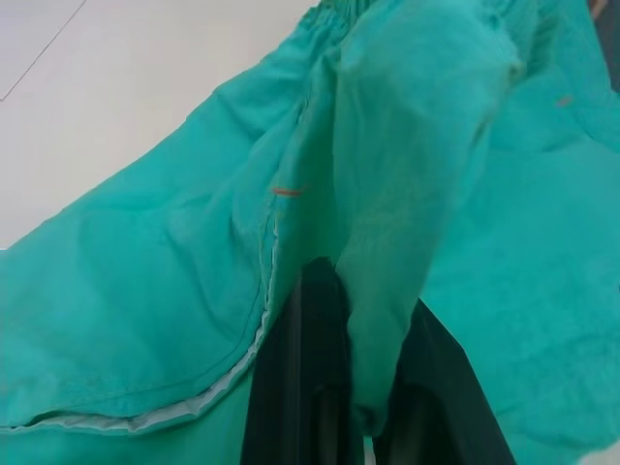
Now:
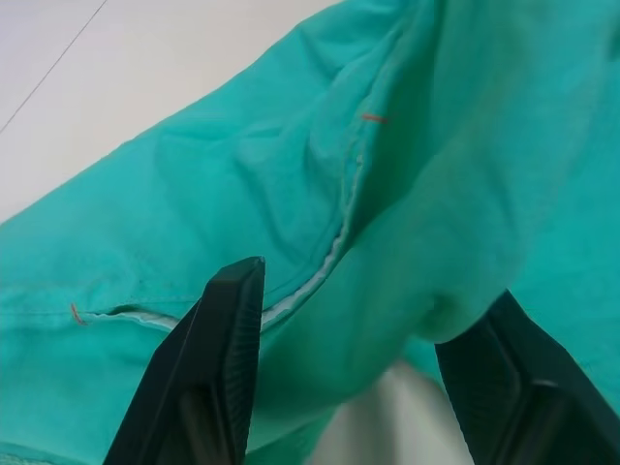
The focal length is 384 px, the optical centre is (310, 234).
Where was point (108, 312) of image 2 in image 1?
[26, 423]
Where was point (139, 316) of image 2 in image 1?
[62, 421]
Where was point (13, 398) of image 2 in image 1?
out of view
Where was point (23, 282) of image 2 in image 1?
out of view
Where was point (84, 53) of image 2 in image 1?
[3, 121]
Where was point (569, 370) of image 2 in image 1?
on the gripper
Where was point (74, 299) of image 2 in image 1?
out of view
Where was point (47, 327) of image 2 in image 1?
out of view
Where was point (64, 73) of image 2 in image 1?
out of view
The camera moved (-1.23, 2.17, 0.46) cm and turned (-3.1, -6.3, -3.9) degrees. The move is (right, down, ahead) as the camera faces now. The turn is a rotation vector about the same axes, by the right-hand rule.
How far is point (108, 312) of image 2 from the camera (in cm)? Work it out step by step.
Same point in image 1: (26, 423)
Lens distortion: small
Corrected for the turn = (26, 423) rotated by (3.1, 6.3, 3.9) degrees = (82, 369)
Disparity in y = 369 - 312 = 57 px
Pixels from centre = 369 - 234 = 135 px
Depth = (focal length · move down - pixels from centre · move ahead) / disparity = (384 · 2.17 - 135 · 0.46) / 57 = (833.28 - 62.1) / 57 = 771.18 / 57 = 13.5 cm
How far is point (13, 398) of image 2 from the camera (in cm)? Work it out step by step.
Same point in image 1: out of view, so can't triangulate
Depth by eye ≈ 12.2 cm
